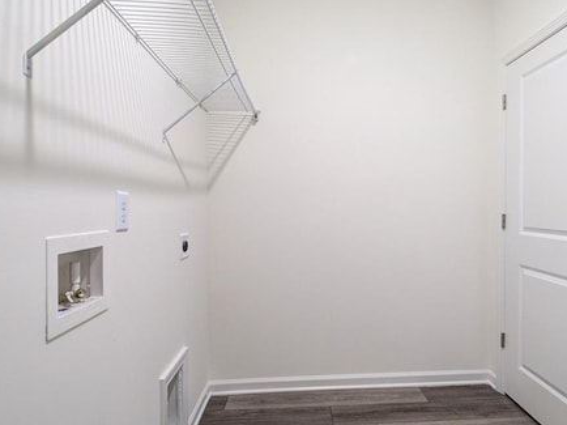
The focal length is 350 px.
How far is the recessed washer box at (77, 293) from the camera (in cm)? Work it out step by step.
Edge pixels: (108, 231), (47, 342)
Actual size: about 31.3 cm
Size in the image = sqrt((108 - 47)^2 + (342 - 231)^2) = 127 px
Depth = focal length * actual size / size in the image = 350 * 31.3 / 127 = 86.3 cm
